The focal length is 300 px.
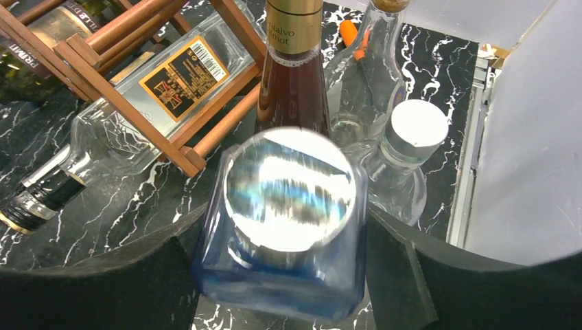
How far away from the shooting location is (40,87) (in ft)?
1.244

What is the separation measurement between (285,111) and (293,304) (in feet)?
0.421

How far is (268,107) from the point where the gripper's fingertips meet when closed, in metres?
0.086

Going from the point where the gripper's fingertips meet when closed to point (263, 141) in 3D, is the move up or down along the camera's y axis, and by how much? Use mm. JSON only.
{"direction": "up", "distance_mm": 29}

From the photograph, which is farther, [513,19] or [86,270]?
[513,19]

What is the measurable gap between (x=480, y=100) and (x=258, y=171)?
515 mm

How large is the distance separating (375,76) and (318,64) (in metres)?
0.122

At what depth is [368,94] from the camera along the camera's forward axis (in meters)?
0.296

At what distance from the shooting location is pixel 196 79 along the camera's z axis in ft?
0.905

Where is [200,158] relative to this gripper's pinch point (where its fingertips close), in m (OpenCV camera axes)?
(-0.072, -0.027, 0.094)

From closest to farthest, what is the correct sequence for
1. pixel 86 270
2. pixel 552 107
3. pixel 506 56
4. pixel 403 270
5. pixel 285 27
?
pixel 86 270 < pixel 403 270 < pixel 285 27 < pixel 552 107 < pixel 506 56

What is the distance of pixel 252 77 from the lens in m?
0.287

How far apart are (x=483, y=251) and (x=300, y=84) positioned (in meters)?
0.322

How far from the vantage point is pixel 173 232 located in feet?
0.324

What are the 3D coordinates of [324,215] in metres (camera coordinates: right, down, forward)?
(0.011, 0.016, 0.103)

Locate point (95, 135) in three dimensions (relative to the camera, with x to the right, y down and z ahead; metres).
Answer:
(-0.158, -0.027, 0.238)

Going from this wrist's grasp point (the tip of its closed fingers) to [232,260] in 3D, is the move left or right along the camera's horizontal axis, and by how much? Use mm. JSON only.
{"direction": "left", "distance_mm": 18}

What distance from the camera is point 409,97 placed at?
0.469 m

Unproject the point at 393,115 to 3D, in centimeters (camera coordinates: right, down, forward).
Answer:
(5.9, -3.0, 17.1)

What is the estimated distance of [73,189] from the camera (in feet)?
0.811

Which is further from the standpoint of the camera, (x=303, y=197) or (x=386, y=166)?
(x=386, y=166)

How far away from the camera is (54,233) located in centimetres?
37.8

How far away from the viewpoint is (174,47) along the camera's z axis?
0.268 m

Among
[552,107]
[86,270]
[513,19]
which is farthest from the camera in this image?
[513,19]

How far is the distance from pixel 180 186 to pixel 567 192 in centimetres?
42.4

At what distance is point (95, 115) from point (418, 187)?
26.7cm

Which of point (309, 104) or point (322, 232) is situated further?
point (309, 104)
